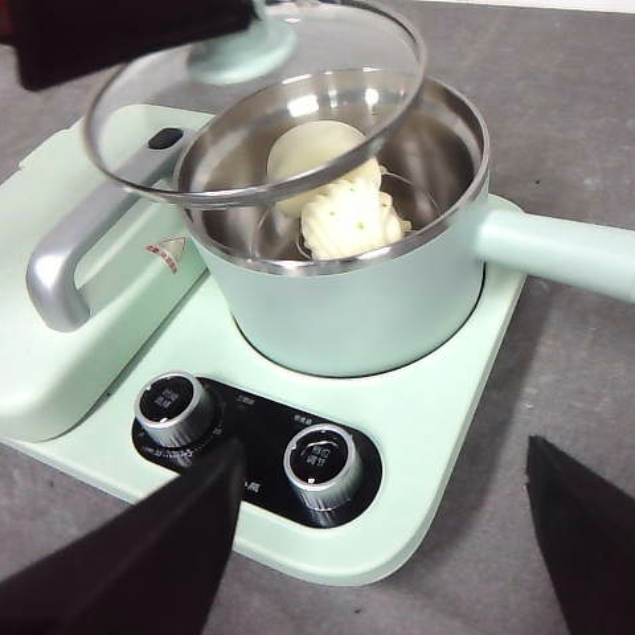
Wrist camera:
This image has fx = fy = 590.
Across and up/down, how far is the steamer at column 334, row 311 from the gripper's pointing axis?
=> 0.9 inches left; 1.0 inches down
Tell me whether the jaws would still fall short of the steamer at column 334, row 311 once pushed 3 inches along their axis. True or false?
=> true
